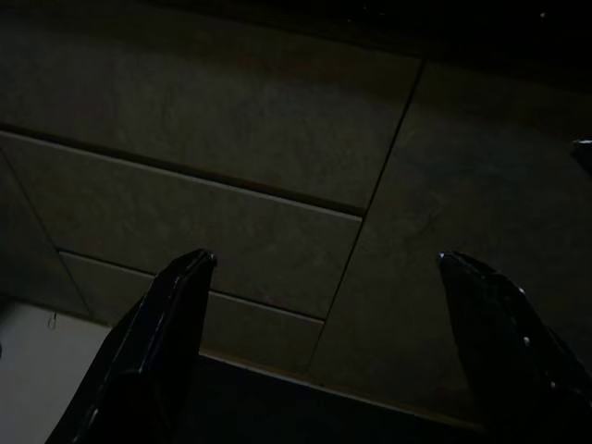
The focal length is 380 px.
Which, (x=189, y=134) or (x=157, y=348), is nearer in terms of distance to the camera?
(x=157, y=348)

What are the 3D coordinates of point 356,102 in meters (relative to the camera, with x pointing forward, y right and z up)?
(0.334, 0.052, 0.100)

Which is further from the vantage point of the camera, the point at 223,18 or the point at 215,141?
the point at 215,141

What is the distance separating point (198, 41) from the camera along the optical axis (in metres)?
0.326

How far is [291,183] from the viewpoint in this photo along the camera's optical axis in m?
0.413

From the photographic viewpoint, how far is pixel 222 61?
334 millimetres

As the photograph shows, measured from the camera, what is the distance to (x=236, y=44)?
32.1 centimetres

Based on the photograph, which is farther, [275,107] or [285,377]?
[285,377]

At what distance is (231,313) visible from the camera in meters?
0.641

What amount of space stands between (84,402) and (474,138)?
13.65 inches

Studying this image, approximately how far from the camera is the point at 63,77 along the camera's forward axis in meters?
0.382

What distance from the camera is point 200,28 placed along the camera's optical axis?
31.8cm

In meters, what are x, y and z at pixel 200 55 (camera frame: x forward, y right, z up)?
(0.334, -0.086, 0.141)

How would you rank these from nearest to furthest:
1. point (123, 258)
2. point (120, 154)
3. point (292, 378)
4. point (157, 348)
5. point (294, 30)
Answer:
point (157, 348)
point (294, 30)
point (120, 154)
point (123, 258)
point (292, 378)

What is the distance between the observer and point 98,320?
80.6cm

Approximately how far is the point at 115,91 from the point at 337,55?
0.748 ft

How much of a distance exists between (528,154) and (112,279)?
0.642 meters

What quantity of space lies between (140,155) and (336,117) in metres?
0.235

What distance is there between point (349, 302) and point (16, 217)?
527mm

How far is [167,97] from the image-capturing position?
1.222 feet

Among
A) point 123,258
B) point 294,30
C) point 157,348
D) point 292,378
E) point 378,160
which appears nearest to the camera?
point 157,348

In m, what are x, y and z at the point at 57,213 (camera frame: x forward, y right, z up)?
(0.549, -0.351, 0.002)

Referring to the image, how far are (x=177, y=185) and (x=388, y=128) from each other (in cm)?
25.6
